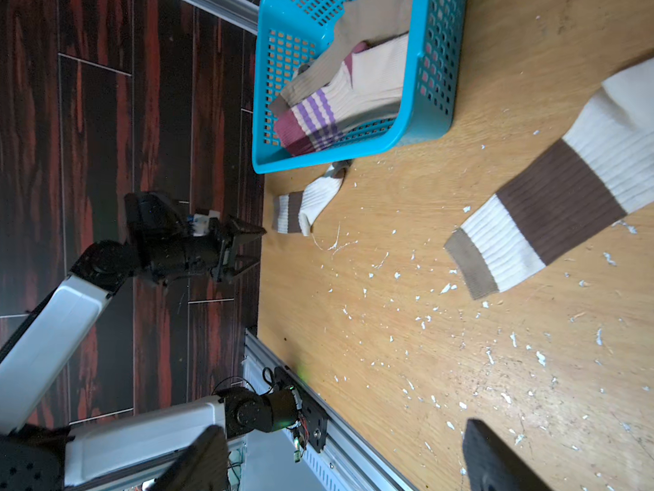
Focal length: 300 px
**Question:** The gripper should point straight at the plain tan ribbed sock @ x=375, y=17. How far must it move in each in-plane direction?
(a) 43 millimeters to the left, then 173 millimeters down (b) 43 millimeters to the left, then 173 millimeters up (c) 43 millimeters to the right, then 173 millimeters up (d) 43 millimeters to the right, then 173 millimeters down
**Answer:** c

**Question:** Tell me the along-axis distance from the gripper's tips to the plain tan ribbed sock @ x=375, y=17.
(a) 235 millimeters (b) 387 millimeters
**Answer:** b

